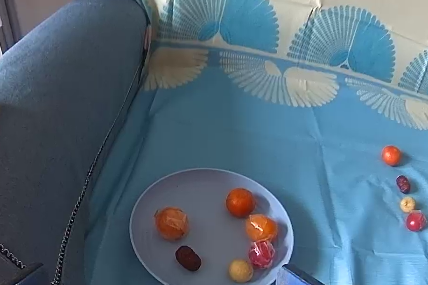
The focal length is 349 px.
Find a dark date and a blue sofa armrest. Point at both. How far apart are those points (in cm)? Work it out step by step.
Dark date: pixel (188, 258), depth ≈ 37.5 cm
Blue sofa armrest: pixel (54, 114), depth ≈ 37.2 cm
Offset across the image ≈ 21.9 cm
Depth offset = 37.5 − 37.2 = 0.3 cm
Distance = √(offset across the image² + depth offset²) = √(21.9² + 0.3²) = 21.9 cm
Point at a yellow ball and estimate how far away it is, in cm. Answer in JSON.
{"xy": [241, 271], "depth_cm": 36.0}
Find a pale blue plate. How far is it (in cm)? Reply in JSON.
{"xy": [210, 229], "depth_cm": 41.9}
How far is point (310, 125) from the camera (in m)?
0.582
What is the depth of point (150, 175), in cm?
48.2
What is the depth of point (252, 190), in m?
0.452
